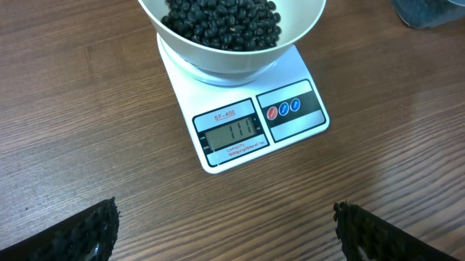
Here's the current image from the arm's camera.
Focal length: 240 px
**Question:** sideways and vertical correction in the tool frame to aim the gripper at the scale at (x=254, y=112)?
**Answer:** right: 2.3 centimetres, down: 2.1 centimetres

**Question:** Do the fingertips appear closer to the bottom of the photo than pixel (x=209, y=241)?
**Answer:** no

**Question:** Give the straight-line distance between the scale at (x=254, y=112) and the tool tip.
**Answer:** approximately 16.9 centimetres

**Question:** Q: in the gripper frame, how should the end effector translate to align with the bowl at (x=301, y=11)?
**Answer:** right: 6.8 centimetres, up: 7.6 centimetres

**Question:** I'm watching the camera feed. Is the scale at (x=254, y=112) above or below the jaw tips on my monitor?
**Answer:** above

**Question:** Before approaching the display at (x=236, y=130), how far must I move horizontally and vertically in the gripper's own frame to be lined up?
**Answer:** right: 0.4 centimetres, down: 3.6 centimetres

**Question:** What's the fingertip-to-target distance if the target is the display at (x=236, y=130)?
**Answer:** approximately 15.6 centimetres

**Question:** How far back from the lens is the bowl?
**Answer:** approximately 23.3 centimetres

